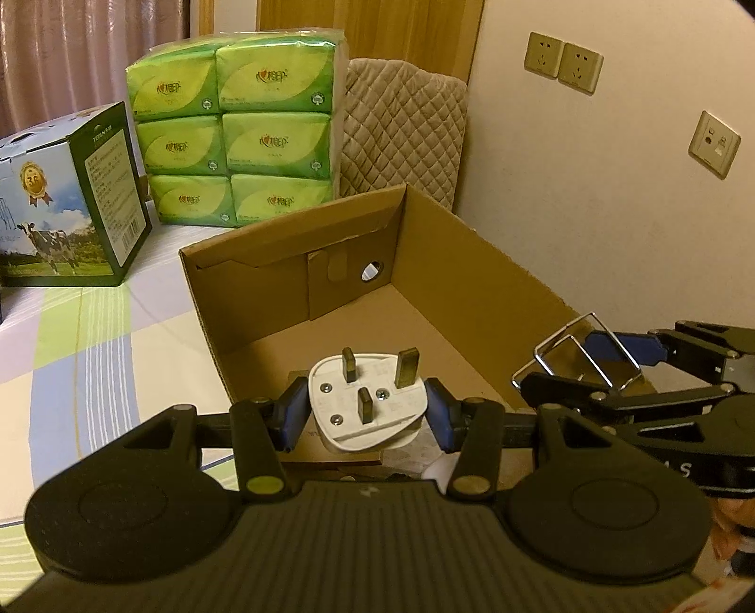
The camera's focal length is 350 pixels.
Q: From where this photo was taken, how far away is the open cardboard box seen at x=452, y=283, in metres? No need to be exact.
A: 0.32 metres
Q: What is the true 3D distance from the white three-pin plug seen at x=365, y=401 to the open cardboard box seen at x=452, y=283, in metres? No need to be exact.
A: 0.22 metres
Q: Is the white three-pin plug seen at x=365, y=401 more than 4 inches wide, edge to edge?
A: no
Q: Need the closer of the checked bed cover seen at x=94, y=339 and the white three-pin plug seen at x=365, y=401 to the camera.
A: the white three-pin plug
